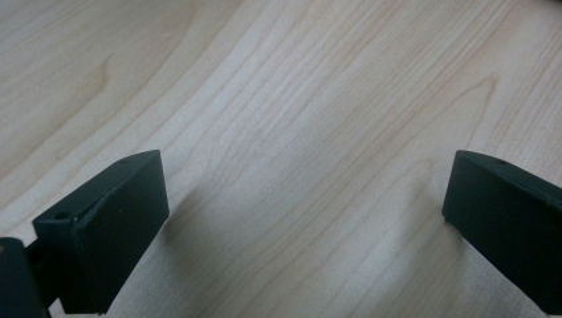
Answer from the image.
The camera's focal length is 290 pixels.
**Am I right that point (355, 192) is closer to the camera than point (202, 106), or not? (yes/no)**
yes

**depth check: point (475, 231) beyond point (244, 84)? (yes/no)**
no

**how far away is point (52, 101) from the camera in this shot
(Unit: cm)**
14.7 centimetres

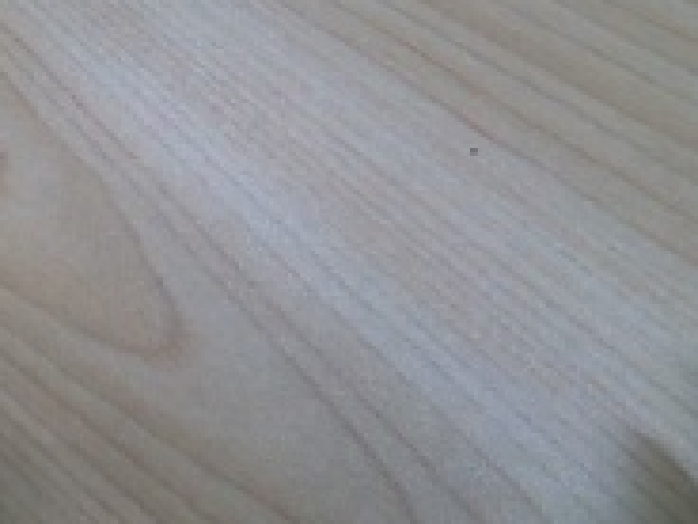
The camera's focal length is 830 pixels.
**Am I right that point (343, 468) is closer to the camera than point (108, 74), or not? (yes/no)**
yes

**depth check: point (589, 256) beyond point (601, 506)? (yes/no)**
yes

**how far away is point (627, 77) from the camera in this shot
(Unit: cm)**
15.8 centimetres

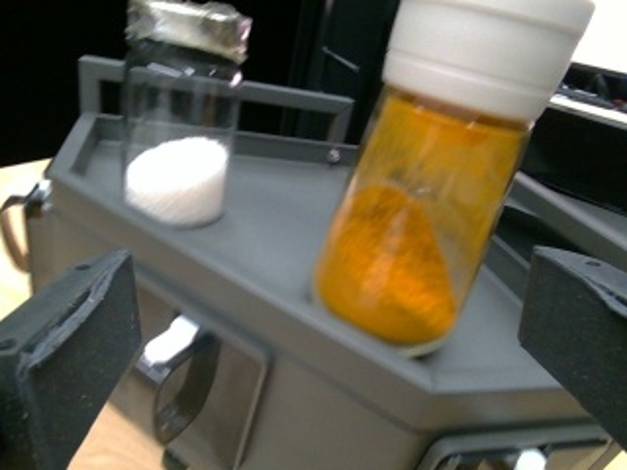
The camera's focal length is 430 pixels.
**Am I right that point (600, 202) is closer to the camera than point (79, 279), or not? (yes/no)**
no

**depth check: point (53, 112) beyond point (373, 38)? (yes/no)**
no

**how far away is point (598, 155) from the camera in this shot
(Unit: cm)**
97.1 centimetres

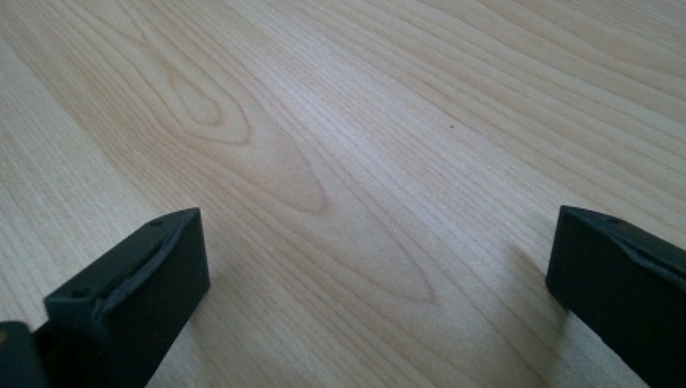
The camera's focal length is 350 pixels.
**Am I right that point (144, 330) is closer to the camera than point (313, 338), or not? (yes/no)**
yes

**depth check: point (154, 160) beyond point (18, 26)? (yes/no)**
no

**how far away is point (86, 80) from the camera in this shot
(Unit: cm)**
15.1 centimetres

